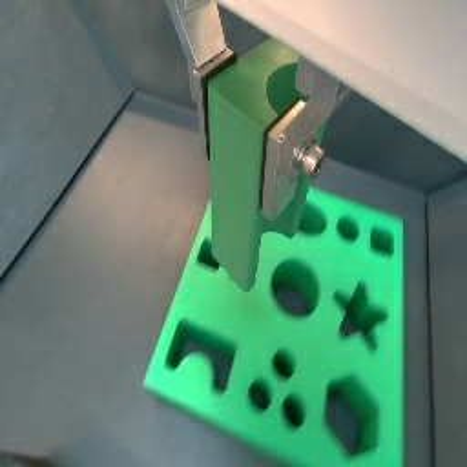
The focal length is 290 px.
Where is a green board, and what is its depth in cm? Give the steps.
Location: (303, 367)
Edge pixels: (165, 328), (402, 328)
Span in the image = 402 − 165 = 237 px
Real span ≈ 24.1 cm
Distance = focal length × real span ÷ span in the image = 290 × 24.1 ÷ 237 = 29.5 cm
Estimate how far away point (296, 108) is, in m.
0.112
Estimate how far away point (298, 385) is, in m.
0.263
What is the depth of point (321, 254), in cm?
32.3
